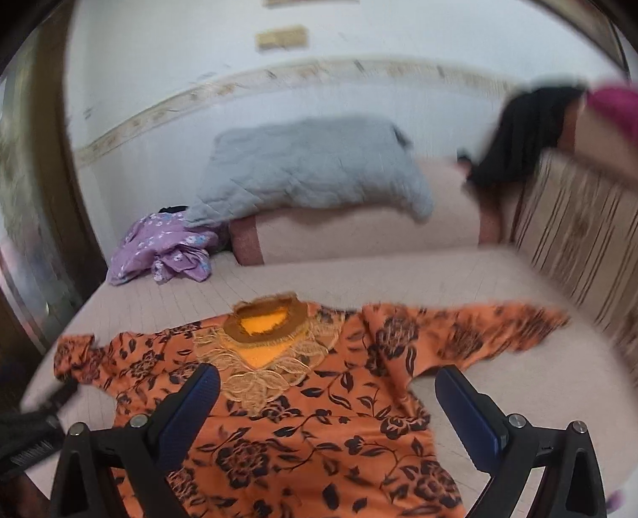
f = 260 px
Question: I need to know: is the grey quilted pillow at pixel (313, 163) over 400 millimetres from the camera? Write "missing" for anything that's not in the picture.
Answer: yes

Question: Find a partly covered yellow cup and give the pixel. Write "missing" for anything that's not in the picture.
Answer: missing

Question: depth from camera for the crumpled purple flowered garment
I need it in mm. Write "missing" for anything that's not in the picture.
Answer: 616

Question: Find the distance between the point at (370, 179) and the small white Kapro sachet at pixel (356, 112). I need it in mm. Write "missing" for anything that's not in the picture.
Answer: missing

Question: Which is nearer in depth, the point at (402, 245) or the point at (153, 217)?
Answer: point at (402, 245)

